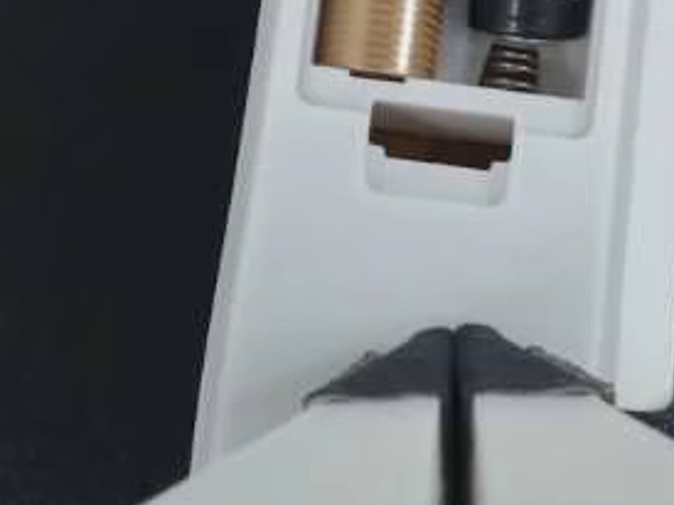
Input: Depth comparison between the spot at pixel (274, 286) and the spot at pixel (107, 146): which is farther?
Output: The spot at pixel (107, 146)
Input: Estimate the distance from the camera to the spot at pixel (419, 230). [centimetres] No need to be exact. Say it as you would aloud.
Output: Seventeen centimetres
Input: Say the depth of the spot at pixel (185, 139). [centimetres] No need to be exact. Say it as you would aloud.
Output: Twenty centimetres
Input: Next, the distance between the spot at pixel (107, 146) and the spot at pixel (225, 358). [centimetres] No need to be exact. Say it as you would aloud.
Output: Four centimetres
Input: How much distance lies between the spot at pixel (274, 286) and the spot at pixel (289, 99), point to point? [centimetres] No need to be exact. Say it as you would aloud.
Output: Two centimetres
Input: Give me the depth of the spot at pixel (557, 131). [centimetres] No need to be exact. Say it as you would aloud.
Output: Eighteen centimetres
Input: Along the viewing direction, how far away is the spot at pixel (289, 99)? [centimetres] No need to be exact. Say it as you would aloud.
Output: Eighteen centimetres
